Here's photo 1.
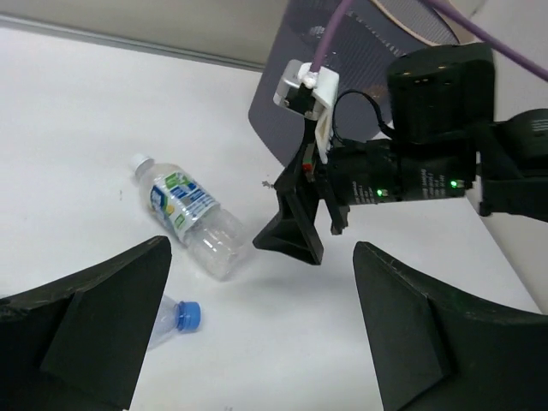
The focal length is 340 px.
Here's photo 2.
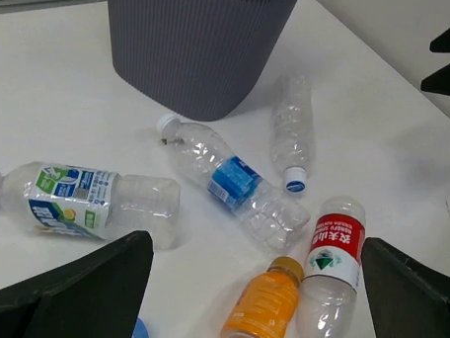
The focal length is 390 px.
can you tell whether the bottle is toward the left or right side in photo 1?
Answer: left
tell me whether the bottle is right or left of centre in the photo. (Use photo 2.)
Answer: right
